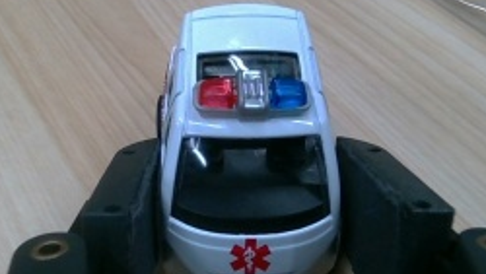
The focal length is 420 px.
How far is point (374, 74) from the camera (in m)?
0.137
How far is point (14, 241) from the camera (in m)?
0.109
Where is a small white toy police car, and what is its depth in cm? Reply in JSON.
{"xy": [249, 181], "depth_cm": 8.3}
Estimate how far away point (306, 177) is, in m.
0.083
